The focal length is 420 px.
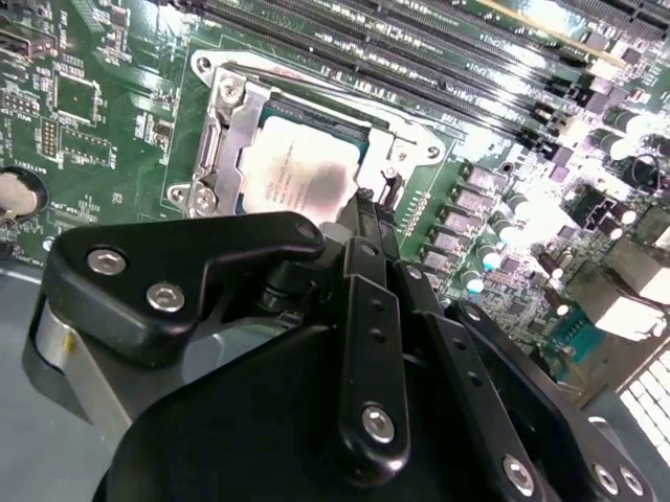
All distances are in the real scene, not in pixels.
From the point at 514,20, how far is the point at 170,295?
143 mm

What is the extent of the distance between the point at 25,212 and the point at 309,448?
18.2 cm

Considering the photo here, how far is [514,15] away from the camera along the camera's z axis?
0.14 meters

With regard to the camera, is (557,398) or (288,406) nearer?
(288,406)

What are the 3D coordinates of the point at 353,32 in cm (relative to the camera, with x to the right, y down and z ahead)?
(0.7, -7.6, 14.5)

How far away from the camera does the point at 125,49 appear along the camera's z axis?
0.497ft

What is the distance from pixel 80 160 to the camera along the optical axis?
0.17 meters

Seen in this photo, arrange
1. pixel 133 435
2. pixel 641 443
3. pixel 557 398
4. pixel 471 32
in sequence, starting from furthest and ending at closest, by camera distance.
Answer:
pixel 641 443 → pixel 471 32 → pixel 557 398 → pixel 133 435

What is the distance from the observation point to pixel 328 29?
144 millimetres

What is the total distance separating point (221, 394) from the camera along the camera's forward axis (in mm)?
64

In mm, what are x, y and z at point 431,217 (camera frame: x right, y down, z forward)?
(43, -14, 182)

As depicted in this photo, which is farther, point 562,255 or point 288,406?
point 562,255

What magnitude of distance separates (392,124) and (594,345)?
0.482ft

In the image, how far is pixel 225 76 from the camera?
0.15m

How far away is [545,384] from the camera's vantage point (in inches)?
3.92

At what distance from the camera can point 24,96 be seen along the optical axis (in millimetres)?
161

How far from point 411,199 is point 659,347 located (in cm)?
12.0

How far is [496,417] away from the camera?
0.07 metres

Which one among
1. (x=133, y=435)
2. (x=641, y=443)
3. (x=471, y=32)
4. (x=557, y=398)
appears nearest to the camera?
(x=133, y=435)

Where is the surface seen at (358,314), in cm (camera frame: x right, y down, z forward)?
(0.5, 1.3, 8.5)

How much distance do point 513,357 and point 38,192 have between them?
193 millimetres

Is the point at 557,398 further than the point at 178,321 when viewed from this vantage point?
Yes

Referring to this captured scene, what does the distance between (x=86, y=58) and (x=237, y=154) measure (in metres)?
0.07
